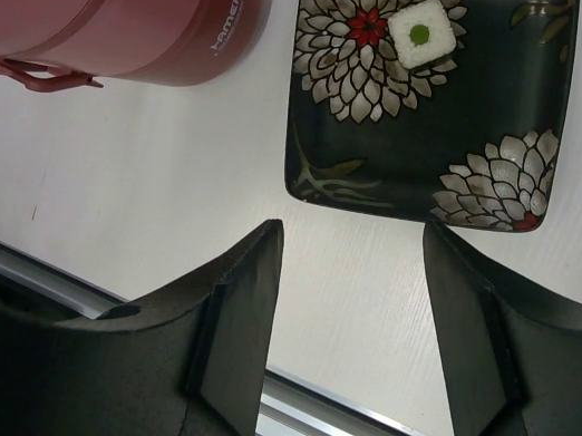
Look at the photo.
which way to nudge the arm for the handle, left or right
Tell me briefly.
My answer: left.

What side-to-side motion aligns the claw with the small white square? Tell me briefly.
About 4.6 cm right, I think.

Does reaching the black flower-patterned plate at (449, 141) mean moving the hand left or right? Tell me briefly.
Going by the photo, right.

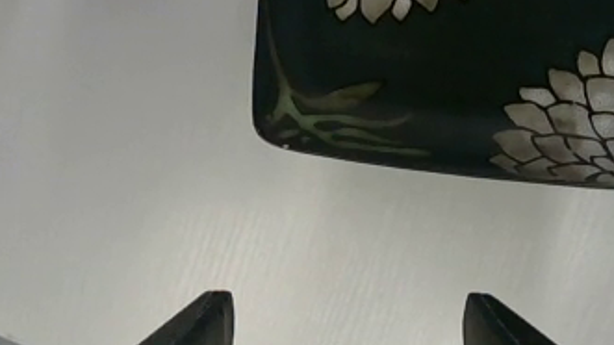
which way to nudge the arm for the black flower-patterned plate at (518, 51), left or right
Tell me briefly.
My answer: right.

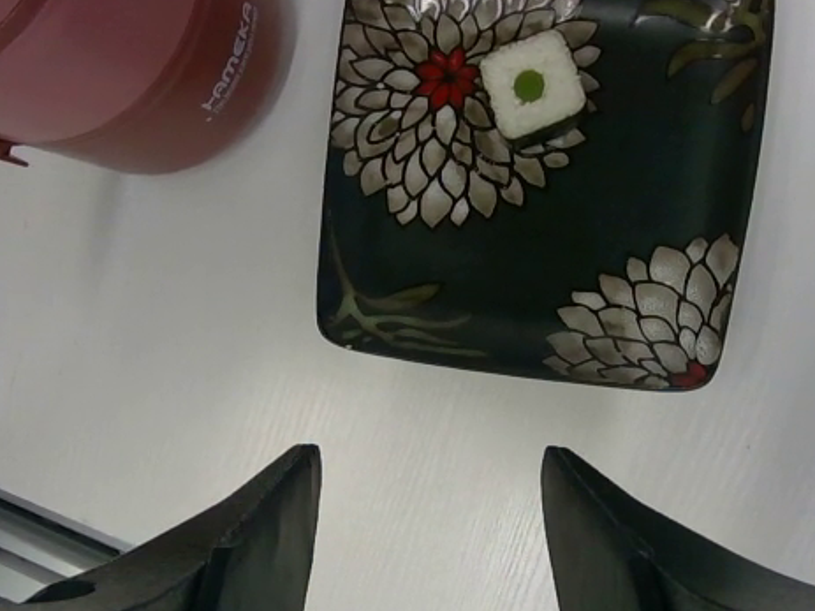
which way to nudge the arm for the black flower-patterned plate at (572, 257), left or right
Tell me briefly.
My answer: right.

